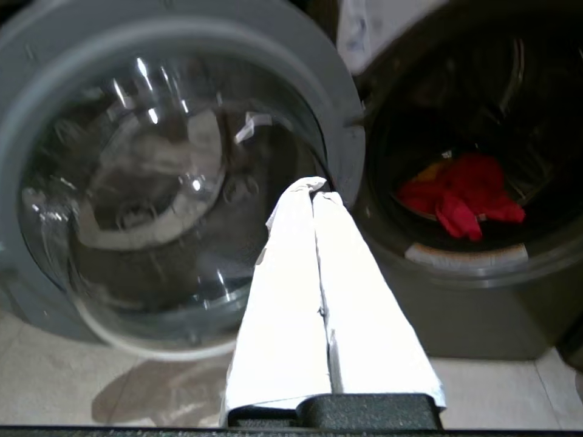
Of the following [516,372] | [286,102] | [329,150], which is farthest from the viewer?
[516,372]

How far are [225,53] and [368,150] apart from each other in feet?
1.148

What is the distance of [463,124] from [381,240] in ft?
1.913

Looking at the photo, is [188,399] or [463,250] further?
[188,399]

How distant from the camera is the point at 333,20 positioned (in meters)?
0.533

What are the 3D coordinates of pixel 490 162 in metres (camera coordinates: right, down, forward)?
(0.482, -0.137, 0.990)

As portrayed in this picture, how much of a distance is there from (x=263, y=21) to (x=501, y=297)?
0.743m

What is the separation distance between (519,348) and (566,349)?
0.163 m

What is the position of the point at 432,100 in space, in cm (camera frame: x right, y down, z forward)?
(40.5, -34.1, 116.9)

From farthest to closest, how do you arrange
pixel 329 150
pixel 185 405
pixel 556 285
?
pixel 185 405 > pixel 556 285 > pixel 329 150

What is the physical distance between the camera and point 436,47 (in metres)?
0.568

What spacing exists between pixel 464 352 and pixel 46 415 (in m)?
1.015

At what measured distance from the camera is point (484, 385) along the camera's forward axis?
3.279 feet

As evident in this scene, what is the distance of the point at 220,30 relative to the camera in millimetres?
405

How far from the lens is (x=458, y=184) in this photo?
971 mm

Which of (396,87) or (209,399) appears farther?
(209,399)

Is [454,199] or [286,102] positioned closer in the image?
[286,102]

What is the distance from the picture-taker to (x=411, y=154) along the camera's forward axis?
1.156m

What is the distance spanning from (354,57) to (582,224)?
1.787ft

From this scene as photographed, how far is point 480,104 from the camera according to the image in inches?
44.06

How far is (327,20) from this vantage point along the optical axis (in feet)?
1.763

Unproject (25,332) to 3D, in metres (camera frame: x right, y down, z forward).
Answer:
(-0.725, 0.311, 1.044)

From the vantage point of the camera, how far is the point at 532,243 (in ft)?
2.605
